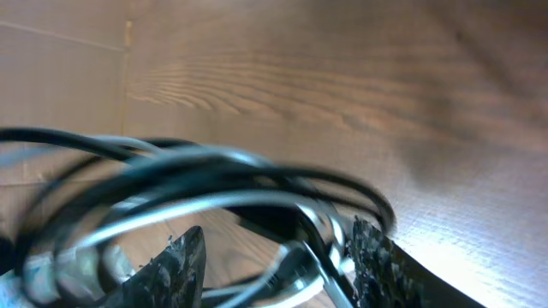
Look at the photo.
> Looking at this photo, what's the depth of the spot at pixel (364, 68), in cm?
24.7 centimetres.
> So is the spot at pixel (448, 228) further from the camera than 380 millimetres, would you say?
No.
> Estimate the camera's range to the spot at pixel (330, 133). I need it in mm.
273 millimetres.
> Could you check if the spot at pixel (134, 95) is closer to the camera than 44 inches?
Yes.
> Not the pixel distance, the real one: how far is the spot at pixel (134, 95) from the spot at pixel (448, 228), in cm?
76.7 centimetres.
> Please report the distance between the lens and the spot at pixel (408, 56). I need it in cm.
21.8 centimetres.
